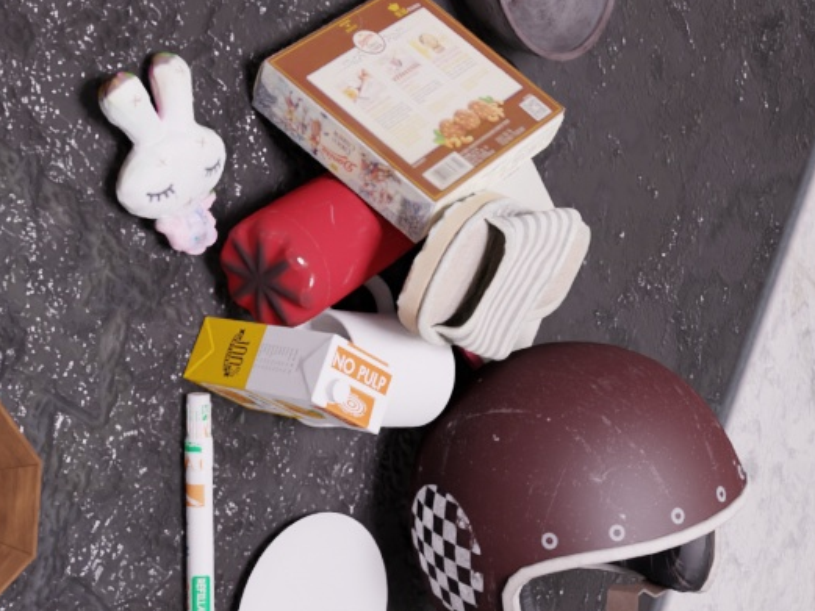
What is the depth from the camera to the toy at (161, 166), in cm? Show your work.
Edge pixels: (159, 52), (195, 255)
Actual span across the view ~ 12.0 cm
Apparent span = sqrt((195 - 159)**2 + (255 - 52)**2) = 206 px
Focal length ~ 1440 px
Depth = focal length * actual span / apparent span = 1440 * 12.0 / 206 = 83.9 cm
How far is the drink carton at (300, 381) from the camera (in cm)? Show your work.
Edge pixels: (190, 353), (386, 391)
Actual span across the view ~ 11.8 cm
Apparent span = sqrt((386 - 190)**2 + (391 - 353)**2) = 200 px
Depth = focal length * actual span / apparent span = 1440 * 11.8 / 200 = 85.0 cm
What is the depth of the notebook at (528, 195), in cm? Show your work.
Edge pixels: (518, 164), (492, 358)
Actual span across the view ~ 14.0 cm
Apparent span = sqrt((518 - 492)**2 + (358 - 164)**2) = 196 px
Depth = focal length * actual span / apparent span = 1440 * 14.0 / 196 = 102.9 cm
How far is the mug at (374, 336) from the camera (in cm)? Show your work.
Edge pixels: (327, 309), (425, 425)
Actual span across the view ~ 9.9 cm
Apparent span = sqrt((425 - 327)**2 + (425 - 309)**2) = 152 px
Depth = focal length * actual span / apparent span = 1440 * 9.9 / 152 = 93.8 cm
